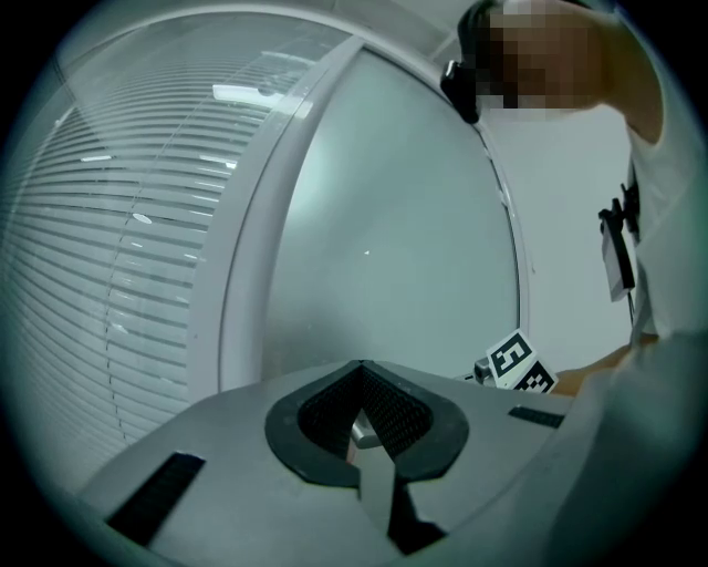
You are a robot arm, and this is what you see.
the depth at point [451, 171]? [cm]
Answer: 46cm
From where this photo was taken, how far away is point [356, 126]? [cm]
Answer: 31cm
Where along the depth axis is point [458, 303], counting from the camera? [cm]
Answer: 39cm
